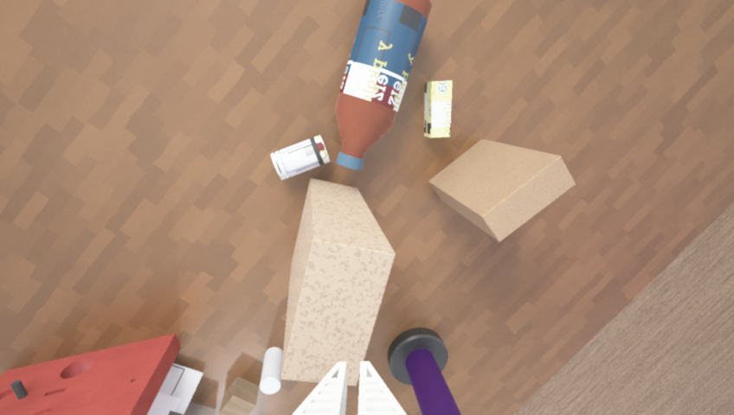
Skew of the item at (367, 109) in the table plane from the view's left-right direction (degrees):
72
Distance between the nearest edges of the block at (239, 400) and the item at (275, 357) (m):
0.043
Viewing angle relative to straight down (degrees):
19
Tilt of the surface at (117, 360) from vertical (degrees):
0
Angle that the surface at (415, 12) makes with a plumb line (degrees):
66
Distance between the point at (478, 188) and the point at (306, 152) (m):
0.191
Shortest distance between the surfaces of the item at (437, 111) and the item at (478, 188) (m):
0.038
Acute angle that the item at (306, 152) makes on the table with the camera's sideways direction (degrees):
20
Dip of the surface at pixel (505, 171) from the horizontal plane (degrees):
90
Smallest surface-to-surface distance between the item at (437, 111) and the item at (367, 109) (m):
0.030
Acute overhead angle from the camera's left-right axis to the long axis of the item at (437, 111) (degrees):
88
